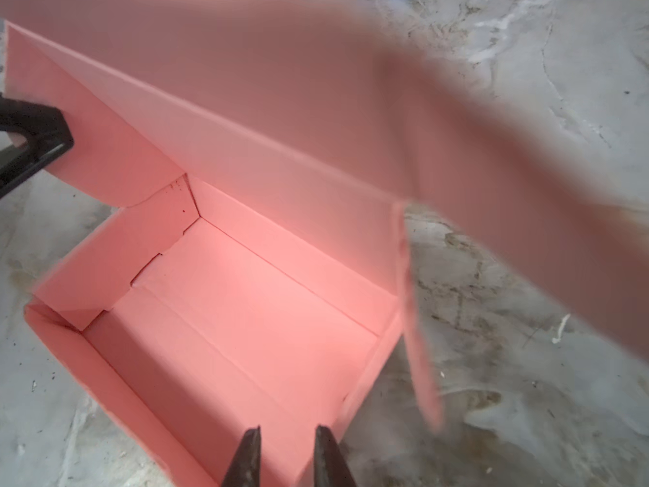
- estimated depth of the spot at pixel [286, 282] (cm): 19.5
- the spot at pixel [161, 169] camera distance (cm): 17.7
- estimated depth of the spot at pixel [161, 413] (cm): 16.3
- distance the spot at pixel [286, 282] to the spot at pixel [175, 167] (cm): 9.1
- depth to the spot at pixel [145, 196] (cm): 17.7
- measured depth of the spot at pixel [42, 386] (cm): 17.0
